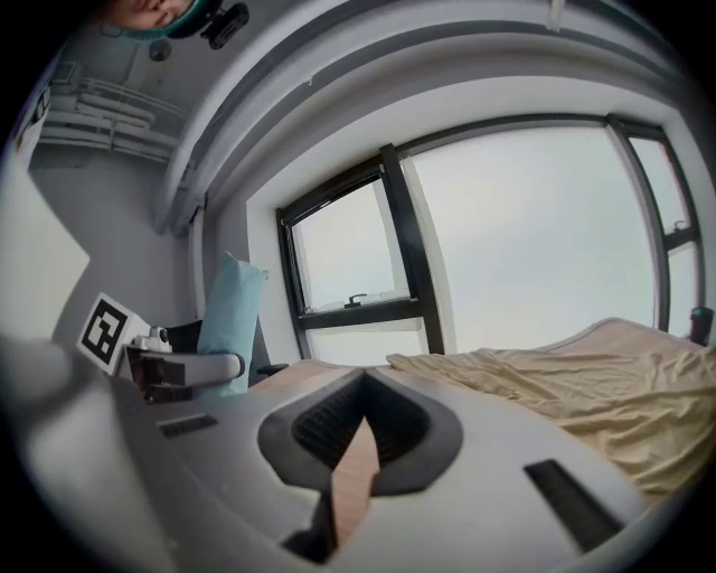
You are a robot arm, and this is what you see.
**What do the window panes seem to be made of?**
Glass

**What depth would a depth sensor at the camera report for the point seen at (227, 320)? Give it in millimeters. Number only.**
151

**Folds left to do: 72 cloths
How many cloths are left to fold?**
72 cloths

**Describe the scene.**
A fisheye view looks past a gripper with black fingertips toward a table by large windows. A rumpled tan cloth lies on the right, and a light blue object stands on the left near another device with a square marker. Pipes run along the ceiling, and part of a person's head shows at the top left.

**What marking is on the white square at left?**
It has a black-and-white blocky pattern, like a printed tracking marker.

